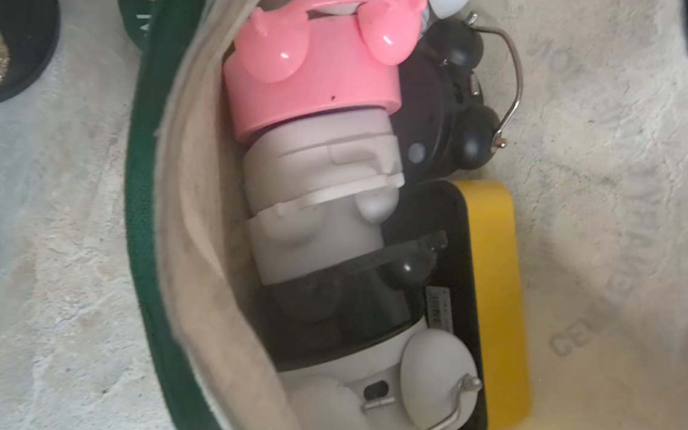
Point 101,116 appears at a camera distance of 23.7 cm.
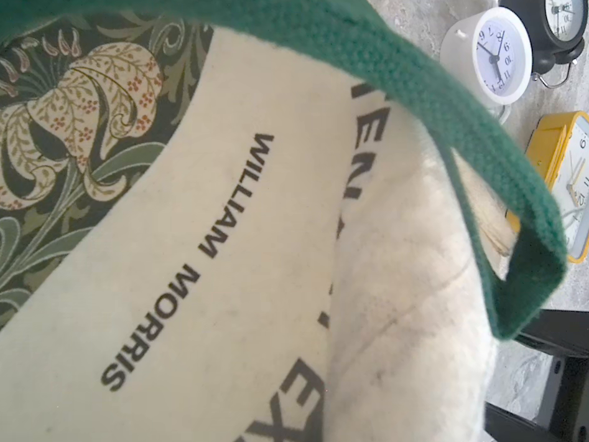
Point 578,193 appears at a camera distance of 46.5 cm.
